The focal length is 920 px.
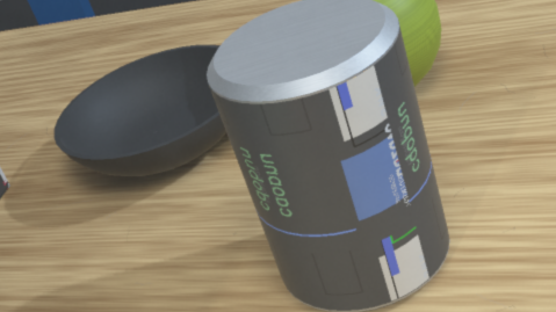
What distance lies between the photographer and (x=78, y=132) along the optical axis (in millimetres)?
536

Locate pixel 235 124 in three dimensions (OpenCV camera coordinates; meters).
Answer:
(-0.016, -0.011, 0.337)

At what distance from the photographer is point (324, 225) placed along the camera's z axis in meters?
0.346

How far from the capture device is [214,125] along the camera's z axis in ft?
1.574

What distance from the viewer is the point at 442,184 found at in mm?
429

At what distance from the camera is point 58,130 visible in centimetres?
51.9

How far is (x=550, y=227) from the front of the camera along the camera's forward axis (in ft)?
1.261

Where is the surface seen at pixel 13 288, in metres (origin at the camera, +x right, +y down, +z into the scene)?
(-0.135, 0.067, 0.459)

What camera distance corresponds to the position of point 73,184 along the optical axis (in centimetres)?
52.9

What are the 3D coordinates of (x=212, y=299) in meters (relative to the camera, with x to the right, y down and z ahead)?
(-0.029, 0.064, 0.407)

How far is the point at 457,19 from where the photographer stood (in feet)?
1.839

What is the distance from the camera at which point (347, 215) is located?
342 mm
